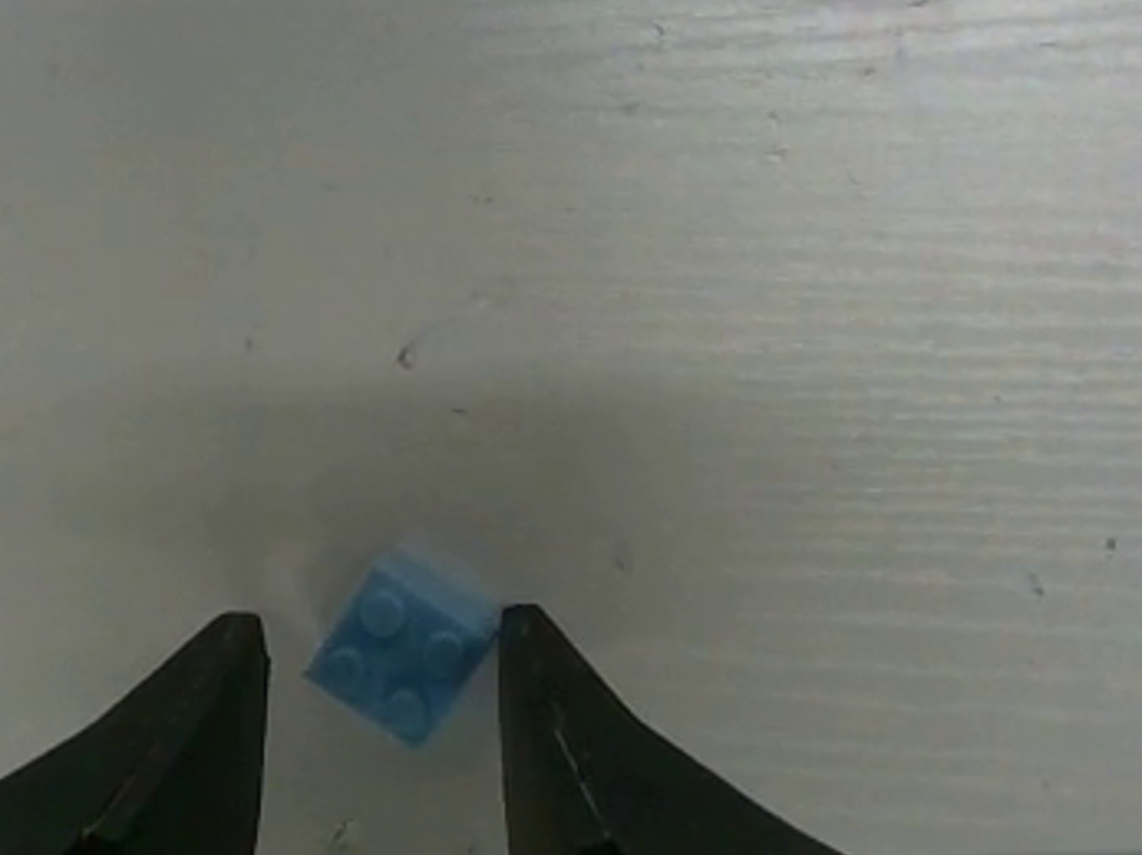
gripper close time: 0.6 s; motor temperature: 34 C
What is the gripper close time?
0.6 s
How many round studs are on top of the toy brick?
Four studs
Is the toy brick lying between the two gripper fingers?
Yes, it is
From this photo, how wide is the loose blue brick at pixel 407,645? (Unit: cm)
The width of the loose blue brick at pixel 407,645 is 1.6 centimetres.
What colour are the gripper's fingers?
The gripper's fingers are black.
